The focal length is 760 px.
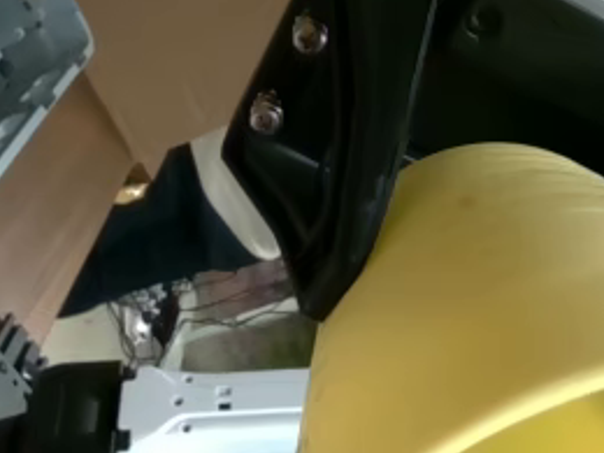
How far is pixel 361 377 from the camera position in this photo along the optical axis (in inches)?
3.36

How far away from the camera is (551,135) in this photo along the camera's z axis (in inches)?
6.83

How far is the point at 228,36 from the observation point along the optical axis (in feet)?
2.99

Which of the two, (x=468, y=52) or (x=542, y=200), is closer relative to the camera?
(x=542, y=200)

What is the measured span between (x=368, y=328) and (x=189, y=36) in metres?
0.86

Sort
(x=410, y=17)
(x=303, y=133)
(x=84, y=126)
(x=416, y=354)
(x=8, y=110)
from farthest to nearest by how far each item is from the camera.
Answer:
(x=84, y=126), (x=8, y=110), (x=303, y=133), (x=410, y=17), (x=416, y=354)

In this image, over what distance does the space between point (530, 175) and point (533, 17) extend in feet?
0.18

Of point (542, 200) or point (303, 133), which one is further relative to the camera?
point (303, 133)

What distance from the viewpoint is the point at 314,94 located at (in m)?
0.15

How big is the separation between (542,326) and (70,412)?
0.44m

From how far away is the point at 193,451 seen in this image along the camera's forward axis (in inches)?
18.25

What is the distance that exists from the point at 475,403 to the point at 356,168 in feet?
0.18

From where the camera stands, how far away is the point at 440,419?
0.225 feet

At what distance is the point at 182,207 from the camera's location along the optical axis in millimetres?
1354

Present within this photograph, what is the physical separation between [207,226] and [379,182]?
1.27m

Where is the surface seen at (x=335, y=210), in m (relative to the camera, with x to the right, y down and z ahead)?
(0.005, -0.003, 0.124)

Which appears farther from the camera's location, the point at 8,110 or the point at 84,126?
the point at 84,126

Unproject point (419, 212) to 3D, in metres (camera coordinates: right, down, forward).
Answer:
(0.018, -0.002, 0.117)

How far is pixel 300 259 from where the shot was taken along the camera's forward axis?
0.13 m

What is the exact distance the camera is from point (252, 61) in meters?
0.93

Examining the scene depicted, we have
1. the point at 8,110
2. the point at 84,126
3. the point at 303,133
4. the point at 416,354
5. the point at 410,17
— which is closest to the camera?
the point at 416,354

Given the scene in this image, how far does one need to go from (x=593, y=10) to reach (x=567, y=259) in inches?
3.67

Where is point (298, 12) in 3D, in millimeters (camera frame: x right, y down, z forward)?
(-1, -44, 154)
